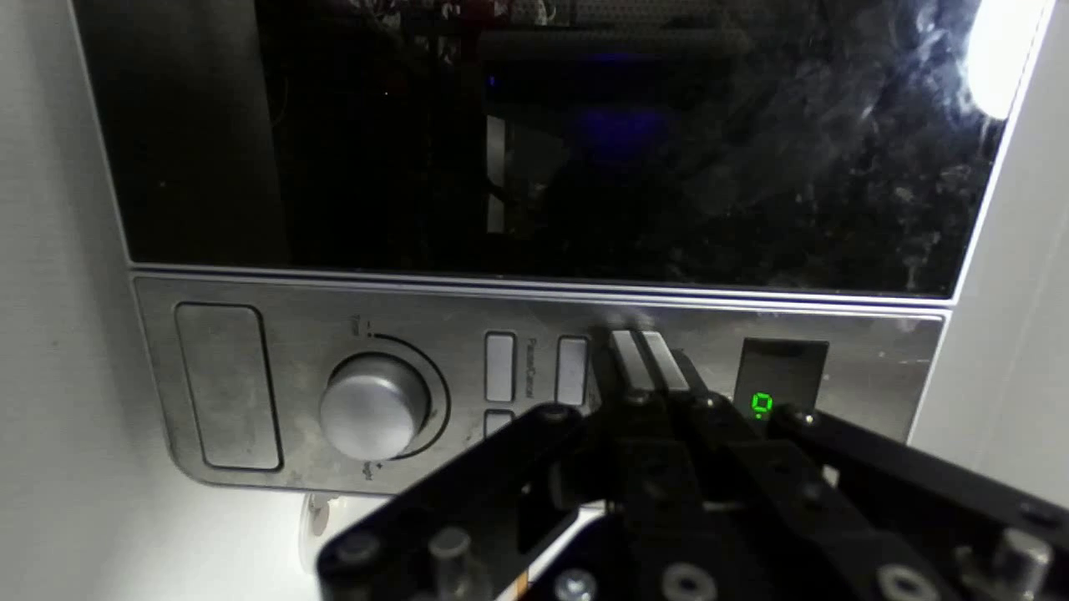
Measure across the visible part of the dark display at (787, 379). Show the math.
True size ≈ 2.5 cm
Opposite edges: (736, 378), (820, 381)
Size in the image = sqrt((820 - 736)^2 + (381 - 378)^2) = 84 px
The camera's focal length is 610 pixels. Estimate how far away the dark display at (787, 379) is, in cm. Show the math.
Distance = focal length * true size / size in the image = 610 * 2.5 / 84 = 18.2 cm
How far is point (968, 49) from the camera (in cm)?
14.9
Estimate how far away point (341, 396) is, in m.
0.184
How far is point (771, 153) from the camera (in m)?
0.162
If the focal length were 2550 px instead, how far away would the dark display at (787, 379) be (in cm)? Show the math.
Distance = focal length * true size / size in the image = 2550 * 2.5 / 84 = 75.9 cm
